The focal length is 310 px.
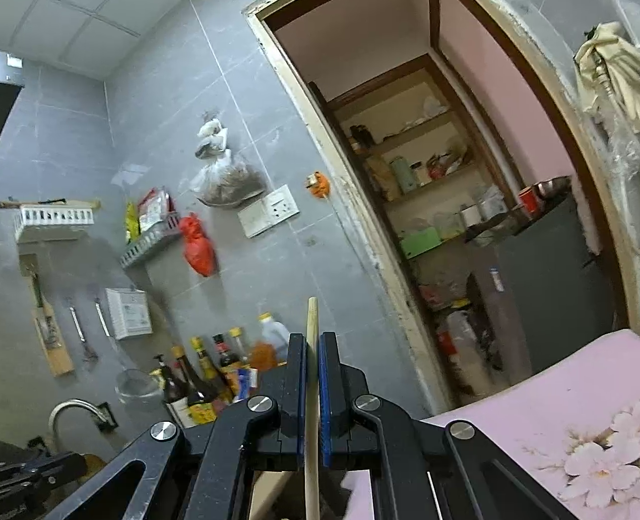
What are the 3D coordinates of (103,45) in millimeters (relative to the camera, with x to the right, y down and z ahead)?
(-952, -968, 871)

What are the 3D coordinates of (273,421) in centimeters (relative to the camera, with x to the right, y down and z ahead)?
(-1.3, 4.7, 8.0)

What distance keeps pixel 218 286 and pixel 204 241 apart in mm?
147

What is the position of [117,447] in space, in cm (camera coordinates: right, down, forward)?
(-55.0, 51.5, 59.7)

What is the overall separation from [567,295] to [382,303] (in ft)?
2.67

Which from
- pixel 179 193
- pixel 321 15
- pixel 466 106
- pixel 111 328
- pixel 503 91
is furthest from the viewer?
pixel 466 106

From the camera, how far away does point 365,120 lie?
81.10 inches

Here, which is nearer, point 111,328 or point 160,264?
point 111,328

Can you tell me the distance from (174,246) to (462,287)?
1.60 metres

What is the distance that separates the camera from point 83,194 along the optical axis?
839 mm

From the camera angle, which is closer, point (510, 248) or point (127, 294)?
point (127, 294)

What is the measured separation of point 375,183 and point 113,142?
1.57 meters

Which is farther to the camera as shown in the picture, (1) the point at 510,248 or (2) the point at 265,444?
(1) the point at 510,248

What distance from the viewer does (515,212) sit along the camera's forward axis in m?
1.59

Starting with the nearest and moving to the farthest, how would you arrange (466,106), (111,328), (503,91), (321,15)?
1. (111,328)
2. (503,91)
3. (321,15)
4. (466,106)

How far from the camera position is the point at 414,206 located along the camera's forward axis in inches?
79.43

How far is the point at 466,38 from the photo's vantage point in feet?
3.76

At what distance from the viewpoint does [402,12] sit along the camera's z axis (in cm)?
151.1

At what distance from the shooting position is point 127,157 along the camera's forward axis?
1011 mm

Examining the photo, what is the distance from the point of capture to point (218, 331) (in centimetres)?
92.5

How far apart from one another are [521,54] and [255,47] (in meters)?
0.85

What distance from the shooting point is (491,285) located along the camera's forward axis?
1204mm

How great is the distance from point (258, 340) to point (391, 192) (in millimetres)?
1449
